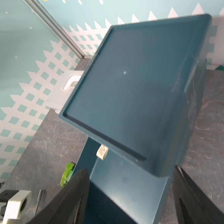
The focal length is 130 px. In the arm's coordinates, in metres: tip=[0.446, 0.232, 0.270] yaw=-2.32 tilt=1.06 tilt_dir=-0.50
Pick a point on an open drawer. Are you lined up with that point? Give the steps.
Open drawer: pixel (126, 184)
Going straight down, the gripper lands at: (172, 186)
Gap right in the image ≈ -0.087 m
Gap up in the image ≈ 0.002 m
Image right, in the arm's axes = (cos(yaw), sin(yaw)) = (cos(-2.32), sin(-2.32)) = (-0.681, -0.732)
Image up, in the arm's axes = (-sin(yaw), cos(yaw)) = (0.732, -0.681)
Move = gap right × image right + gap up × image up = -0.087 × (-0.681, -0.732) + 0.002 × (0.732, -0.681) = (0.061, 0.062) m
Target = tip + move = (0.446, 0.232) + (0.061, 0.062) = (0.507, 0.294) m
Distance to move = √(0.061² + 0.062²) = 0.087 m
Lined up (within 0.02 m)? 0.087 ≥ 0.02, so no
